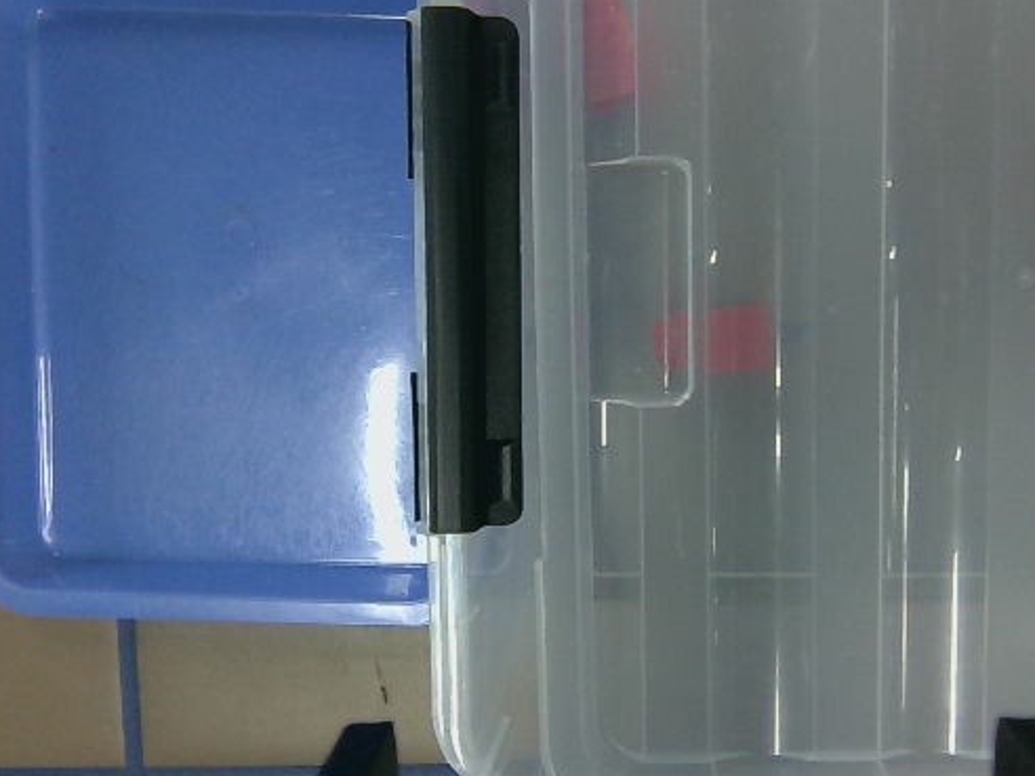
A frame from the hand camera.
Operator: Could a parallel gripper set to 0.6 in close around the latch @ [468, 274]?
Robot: No
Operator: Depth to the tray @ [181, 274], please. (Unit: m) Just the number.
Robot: 0.503
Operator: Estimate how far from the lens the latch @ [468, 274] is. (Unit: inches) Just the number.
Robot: 13.1
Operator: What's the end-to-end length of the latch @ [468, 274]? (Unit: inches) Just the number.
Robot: 7.0
